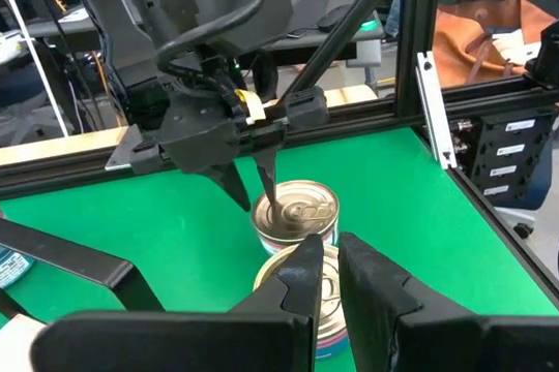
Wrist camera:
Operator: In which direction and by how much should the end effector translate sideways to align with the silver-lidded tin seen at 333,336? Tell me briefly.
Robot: For the silver-lidded tin seen at 333,336: 1.2 cm right.
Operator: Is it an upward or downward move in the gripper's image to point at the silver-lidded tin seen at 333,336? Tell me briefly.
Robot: Down, in its own frame.
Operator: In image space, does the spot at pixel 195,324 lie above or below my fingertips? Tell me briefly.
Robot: In the frame, the spot at pixel 195,324 is below the fingertips.
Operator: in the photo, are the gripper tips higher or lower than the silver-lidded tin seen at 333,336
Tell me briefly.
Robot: The gripper tips are higher in the photo.
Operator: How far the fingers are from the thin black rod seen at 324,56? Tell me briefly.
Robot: Estimated at 34.4 cm.
